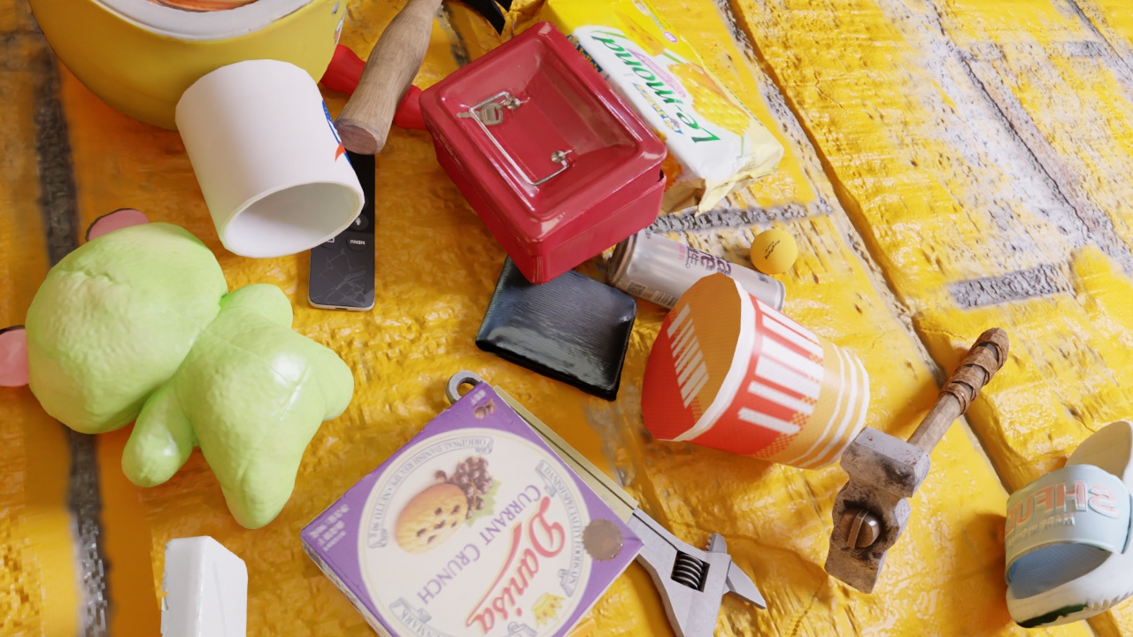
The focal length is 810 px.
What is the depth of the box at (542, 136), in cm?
60.8
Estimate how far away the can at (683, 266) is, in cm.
65.4
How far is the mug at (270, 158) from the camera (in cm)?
53.3
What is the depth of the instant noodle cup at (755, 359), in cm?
58.9
